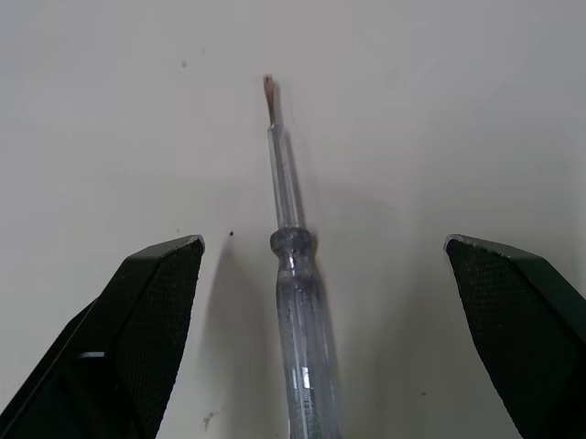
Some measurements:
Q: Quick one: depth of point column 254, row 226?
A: 120 mm
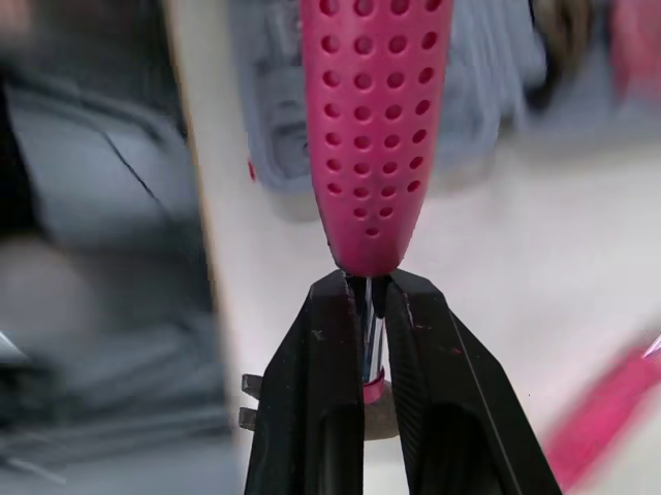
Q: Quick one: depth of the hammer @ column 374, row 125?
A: 60 mm
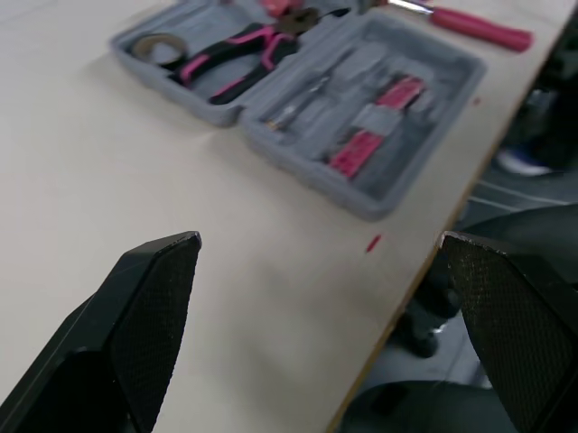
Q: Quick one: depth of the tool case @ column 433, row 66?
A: 319 mm
